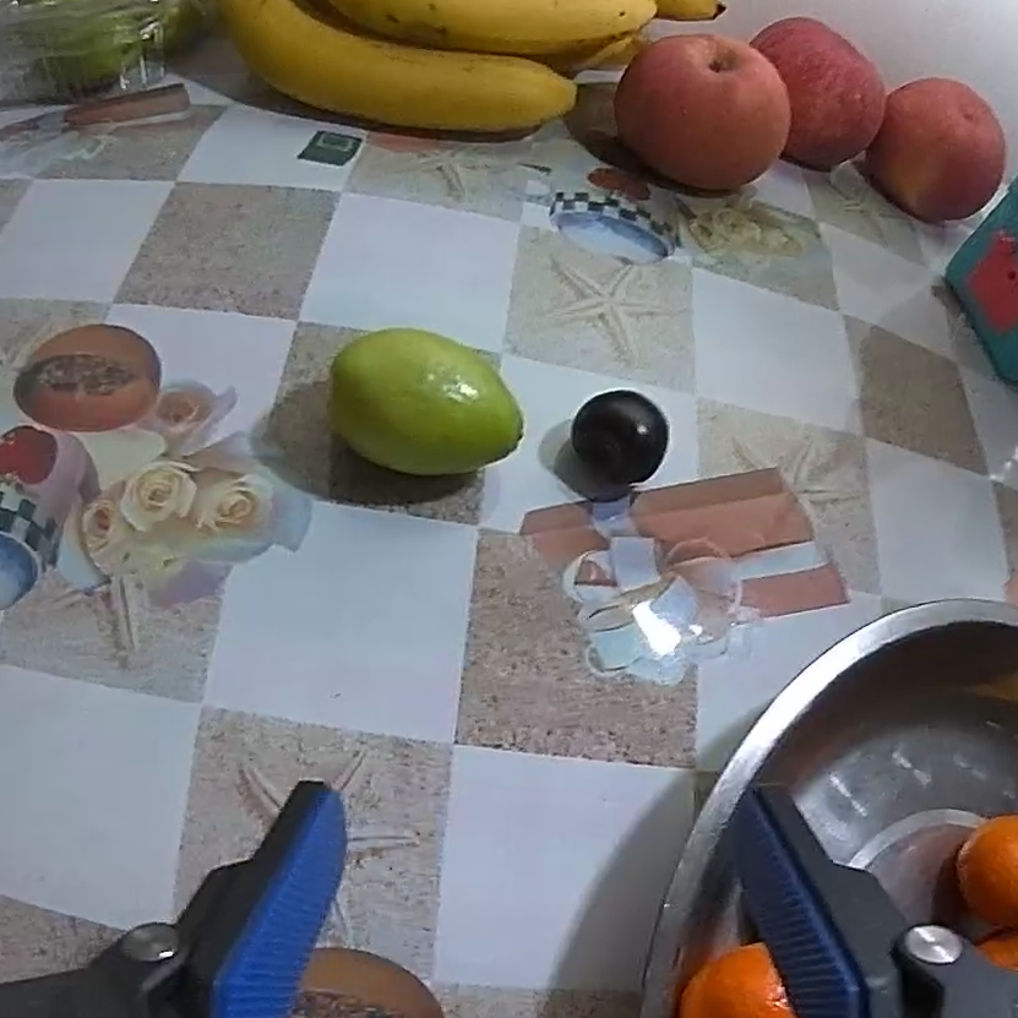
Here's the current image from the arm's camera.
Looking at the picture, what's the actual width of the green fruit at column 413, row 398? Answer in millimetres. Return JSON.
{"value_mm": 49}
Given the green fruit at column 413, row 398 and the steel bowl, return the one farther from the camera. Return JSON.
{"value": "steel bowl"}
